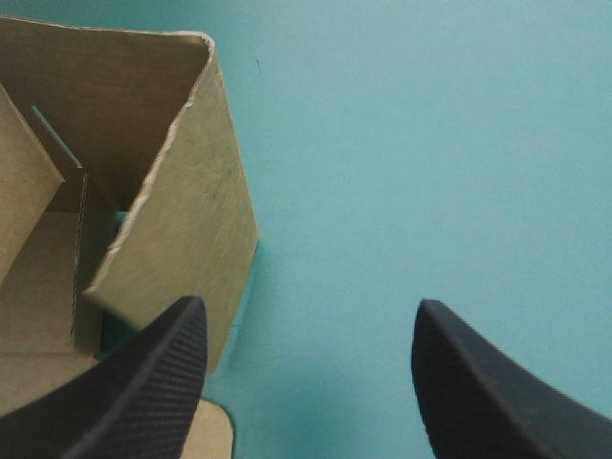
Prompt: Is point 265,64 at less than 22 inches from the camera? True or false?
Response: True.

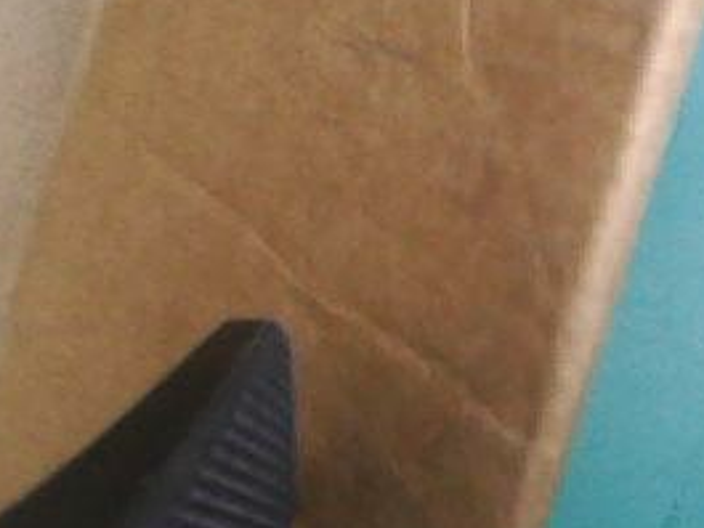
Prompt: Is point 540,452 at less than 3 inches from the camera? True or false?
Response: False.

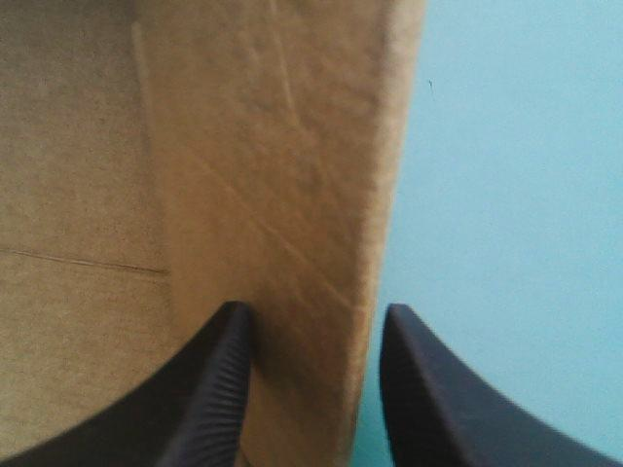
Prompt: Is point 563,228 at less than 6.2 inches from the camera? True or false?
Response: False.

